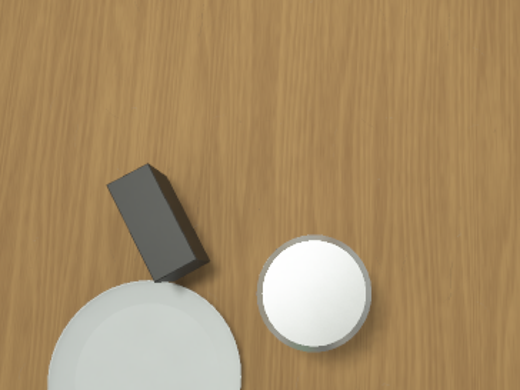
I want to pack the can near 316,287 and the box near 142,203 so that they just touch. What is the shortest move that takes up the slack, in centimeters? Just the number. 4.9
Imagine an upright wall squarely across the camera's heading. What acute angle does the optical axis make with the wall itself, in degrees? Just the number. 9
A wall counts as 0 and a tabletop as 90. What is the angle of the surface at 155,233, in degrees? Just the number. 90
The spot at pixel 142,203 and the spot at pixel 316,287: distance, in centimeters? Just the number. 14.7
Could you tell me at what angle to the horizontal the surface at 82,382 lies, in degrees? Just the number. 1
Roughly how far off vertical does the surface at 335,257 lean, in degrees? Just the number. 90
